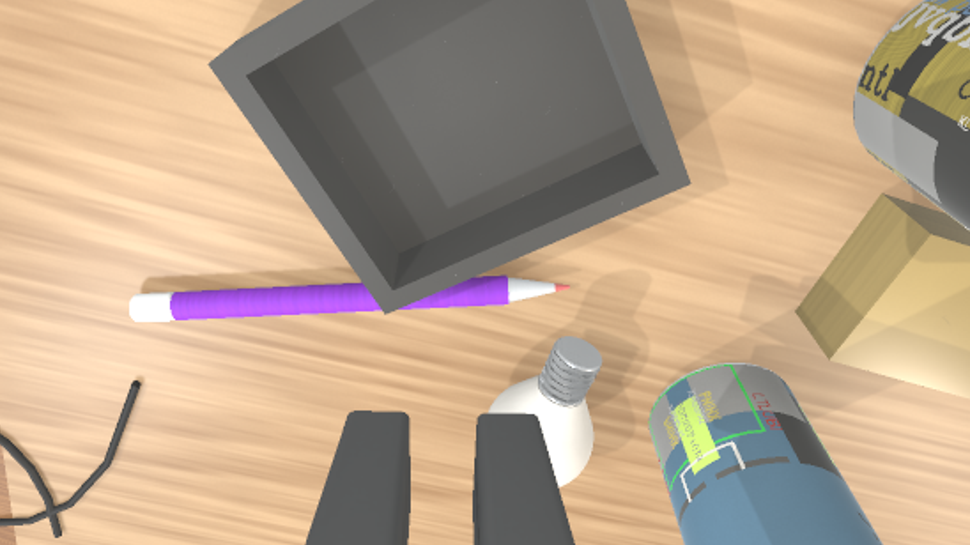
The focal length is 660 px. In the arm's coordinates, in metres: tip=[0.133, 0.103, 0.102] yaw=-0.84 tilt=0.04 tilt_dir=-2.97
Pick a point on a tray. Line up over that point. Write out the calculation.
Tray: at (462, 92)
Spot straight below the gripper: (457, 122)
Offset right in the picture ~ 0.001 m
Offset up in the picture ~ 0.009 m
Picture right, in the arm's axes = (cos(yaw), sin(yaw)) = (cos(-0.84), sin(-0.84)) = (0.667, -0.745)
Picture up, in the arm's axes = (-sin(yaw), cos(yaw)) = (0.745, 0.667)
Move = offset right * picture right + offset up * picture up = 0.001 * (0.667, -0.745) + 0.009 * (0.745, 0.667) = (0.007, 0.005) m
Goal = tip + move = (0.133, 0.103) + (0.007, 0.005) = (0.140, 0.108) m
Length of the move = sqrt(0.007**2 + 0.005**2) = 0.009 m
Lined up to begin with (within 0.02 m)? 0.009 < 0.02, so yes
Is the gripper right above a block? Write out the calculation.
Block: at (916, 301)
Spot straight below the gripper: (457, 122)
Offset right in the picture ~ 0.135 m
Offset up in the picture ~ -0.042 m
Picture right, in the arm's axes = (cos(yaw), sin(yaw)) = (cos(-0.84), sin(-0.84)) = (0.667, -0.745)
Picture up, in the arm's axes = (-sin(yaw), cos(yaw)) = (0.745, 0.667)
Move = offset right * picture right + offset up * picture up = 0.135 * (0.667, -0.745) + (-0.042) * (0.745, 0.667) = (0.059, -0.129) m
Goal = tip + move = (0.133, 0.103) + (0.059, -0.129) = (0.192, -0.026) m
Length of the move = sqrt(0.059**2 + (-0.129)**2) = 0.142 m
Lined up (within 0.02 m)? 0.142 >= 0.02, so no
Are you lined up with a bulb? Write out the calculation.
Bulb: at (560, 404)
Spot straight below the gripper: (457, 122)
Offset right in the picture ~ 0.037 m
Offset up in the picture ~ -0.087 m
Picture right, in the arm's axes = (cos(yaw), sin(yaw)) = (cos(-0.84), sin(-0.84)) = (0.667, -0.745)
Picture up, in the arm's axes = (-sin(yaw), cos(yaw)) = (0.745, 0.667)
Move = offset right * picture right + offset up * picture up = 0.037 * (0.667, -0.745) + (-0.087) * (0.745, 0.667) = (-0.040, -0.086) m
Goal = tip + move = (0.133, 0.103) + (-0.040, -0.086) = (0.093, 0.017) m
Length of the move = sqrt((-0.040)**2 + (-0.086)**2) = 0.095 m
Lined up (within 0.02 m)? 0.095 >= 0.02, so no
